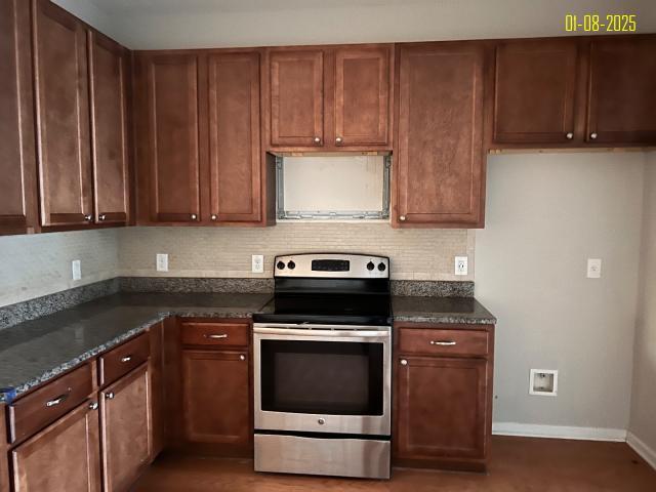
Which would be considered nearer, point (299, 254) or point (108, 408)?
point (108, 408)

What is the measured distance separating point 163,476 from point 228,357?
713 mm

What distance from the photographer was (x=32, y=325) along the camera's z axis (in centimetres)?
227

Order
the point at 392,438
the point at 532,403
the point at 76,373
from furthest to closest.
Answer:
the point at 532,403 > the point at 392,438 > the point at 76,373

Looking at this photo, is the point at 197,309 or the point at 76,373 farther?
the point at 197,309

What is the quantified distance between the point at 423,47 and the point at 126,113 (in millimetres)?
1665

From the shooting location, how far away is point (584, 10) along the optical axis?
2.78 meters

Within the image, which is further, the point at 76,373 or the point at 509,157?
the point at 509,157

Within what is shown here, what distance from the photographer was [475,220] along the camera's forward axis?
2.66m

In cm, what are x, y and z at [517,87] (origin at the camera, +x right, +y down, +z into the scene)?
(99, -83, 257)

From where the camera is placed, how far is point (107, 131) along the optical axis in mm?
2537

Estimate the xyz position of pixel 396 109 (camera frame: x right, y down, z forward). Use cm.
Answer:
(37, -74, 265)

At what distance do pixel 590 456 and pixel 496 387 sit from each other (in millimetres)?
606

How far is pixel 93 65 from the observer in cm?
240

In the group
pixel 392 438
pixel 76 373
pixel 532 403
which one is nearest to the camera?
pixel 76 373

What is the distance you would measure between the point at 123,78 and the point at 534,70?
7.22 ft

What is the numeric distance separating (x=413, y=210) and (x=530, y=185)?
784 mm

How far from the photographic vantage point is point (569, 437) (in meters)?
3.01

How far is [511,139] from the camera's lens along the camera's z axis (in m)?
2.58

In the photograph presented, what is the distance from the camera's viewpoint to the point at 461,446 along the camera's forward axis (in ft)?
8.33

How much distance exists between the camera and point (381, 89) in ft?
8.69

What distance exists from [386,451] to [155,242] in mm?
1889

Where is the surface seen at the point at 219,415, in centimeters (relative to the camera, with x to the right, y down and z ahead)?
(-58, 91, 264)
